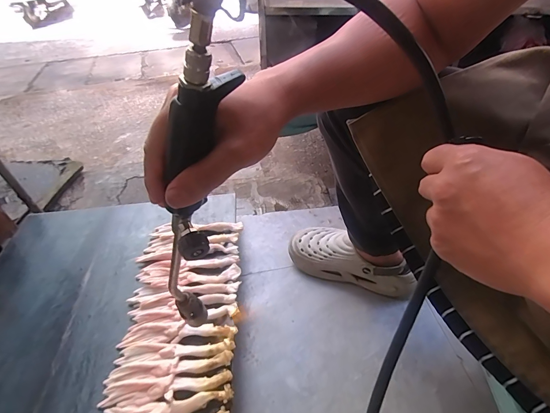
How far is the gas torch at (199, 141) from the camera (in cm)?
29.4
